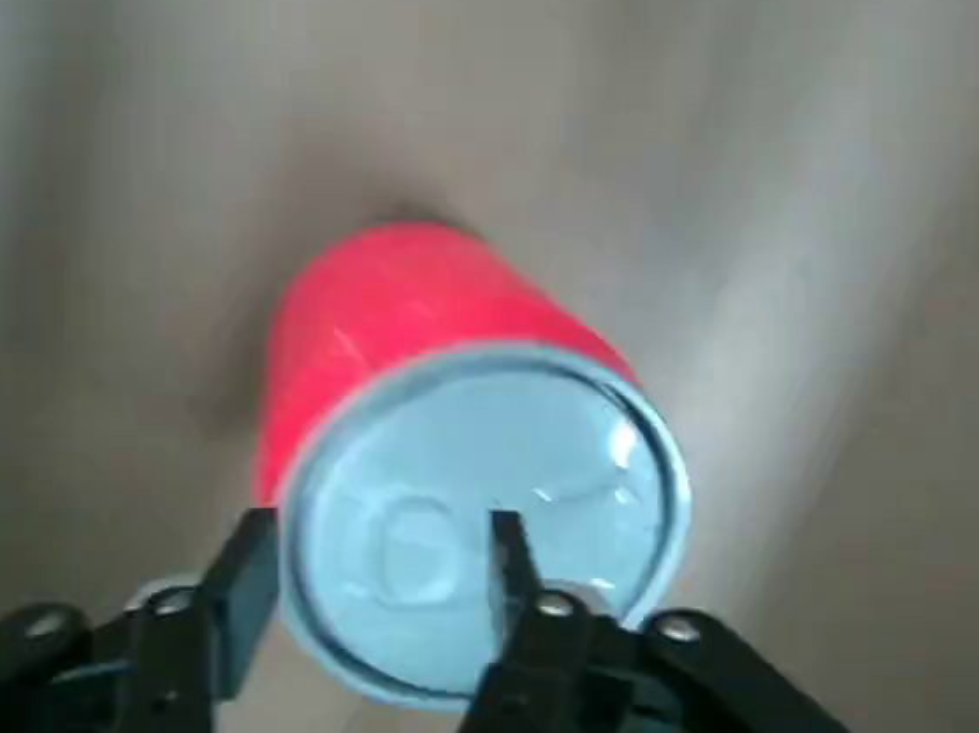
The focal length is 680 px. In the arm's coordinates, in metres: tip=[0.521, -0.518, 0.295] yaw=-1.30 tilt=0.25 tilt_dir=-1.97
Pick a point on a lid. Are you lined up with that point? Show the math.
Lid: pixel (536, 433)
Spot straight below the gripper: (340, 344)
Gap right in the image ≈ 0.072 m
Gap up in the image ≈ -0.025 m
Image right, in the arm's axes = (cos(yaw), sin(yaw)) = (cos(-1.30), sin(-1.30)) = (0.267, -0.964)
Image up, in the arm's axes = (-sin(yaw), cos(yaw)) = (0.964, 0.267)
Move = gap right × image right + gap up × image up = 0.072 × (0.267, -0.964) + (-0.025) × (0.964, 0.267) = (-0.005, -0.076) m
New position = tip + move = (0.521, -0.518) + (-0.005, -0.076) = (0.516, -0.594) m
Length of the move = √((-0.005)² + (-0.076)²) = 0.076 m
Lined up (within 0.02 m)? 0.076 ≥ 0.02, so no
